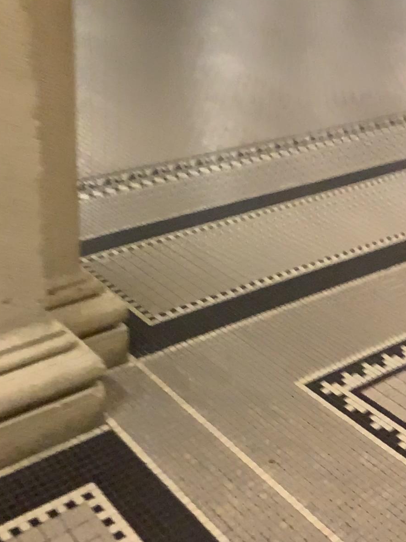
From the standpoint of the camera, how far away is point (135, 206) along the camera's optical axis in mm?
2856

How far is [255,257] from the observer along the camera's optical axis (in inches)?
99.1

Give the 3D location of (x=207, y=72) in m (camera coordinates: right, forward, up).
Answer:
(0.03, 4.69, 1.28)

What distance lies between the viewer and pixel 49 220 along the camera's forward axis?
170 cm

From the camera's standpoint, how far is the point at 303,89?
180 inches

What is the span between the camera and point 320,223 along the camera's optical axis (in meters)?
2.81

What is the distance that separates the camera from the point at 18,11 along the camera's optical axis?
127cm

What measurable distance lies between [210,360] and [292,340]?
0.27 m

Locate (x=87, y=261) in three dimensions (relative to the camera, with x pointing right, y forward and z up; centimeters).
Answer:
(-38, 240, 3)

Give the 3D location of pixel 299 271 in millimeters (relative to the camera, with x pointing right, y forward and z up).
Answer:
(322, 2446, -2)

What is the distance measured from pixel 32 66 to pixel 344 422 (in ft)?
3.52

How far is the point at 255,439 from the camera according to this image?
66.3 inches

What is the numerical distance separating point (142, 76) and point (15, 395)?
336 centimetres

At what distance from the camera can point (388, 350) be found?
205cm

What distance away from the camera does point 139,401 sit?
1.77 m

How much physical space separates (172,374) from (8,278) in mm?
574

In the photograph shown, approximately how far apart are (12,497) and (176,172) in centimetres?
201
